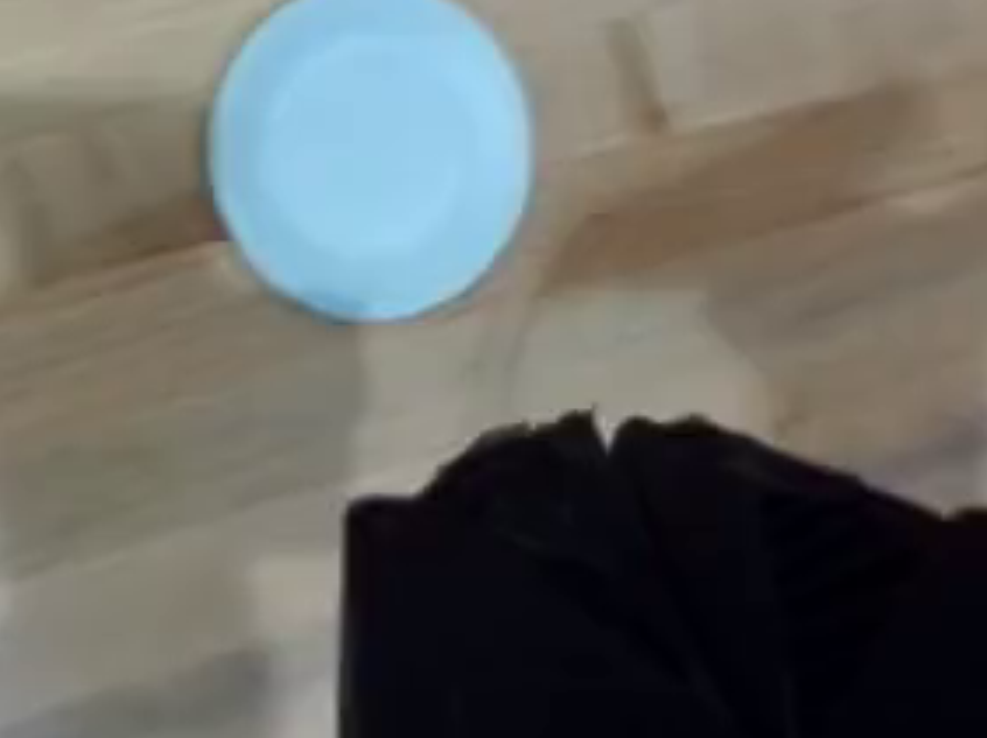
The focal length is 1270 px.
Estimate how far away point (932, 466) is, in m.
0.52
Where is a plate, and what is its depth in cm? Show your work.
Location: (369, 124)
Opposite edges: (211, 150), (530, 150)
Size in pixels = 530 - 211 = 319 px
Real size ≈ 11.4 cm
Distance from the camera = focal length * real size / size in pixels = 1270 * 11.4 / 319 = 45.4 cm
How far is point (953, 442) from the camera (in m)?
0.52
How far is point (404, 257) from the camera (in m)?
0.44
